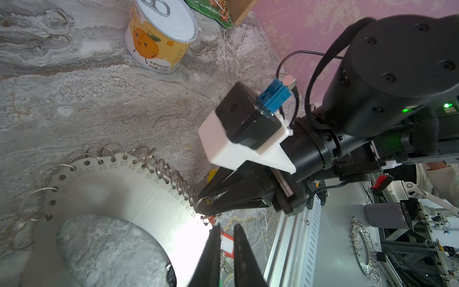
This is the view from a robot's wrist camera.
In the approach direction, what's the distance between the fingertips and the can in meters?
about 0.149 m
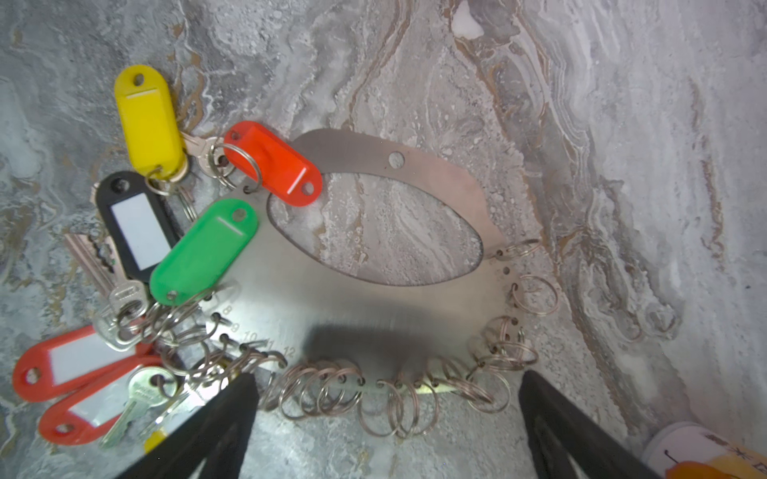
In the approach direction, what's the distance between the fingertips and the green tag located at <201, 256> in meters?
about 0.037 m
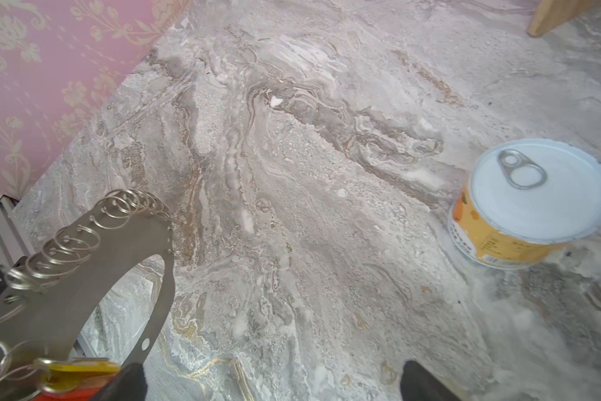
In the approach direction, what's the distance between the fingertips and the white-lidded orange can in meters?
about 0.100 m
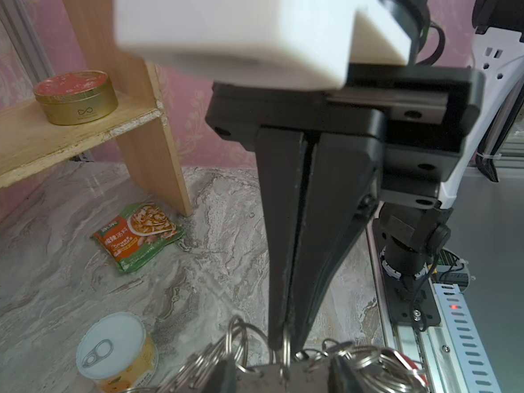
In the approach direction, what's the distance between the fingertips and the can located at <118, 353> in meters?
about 0.177 m
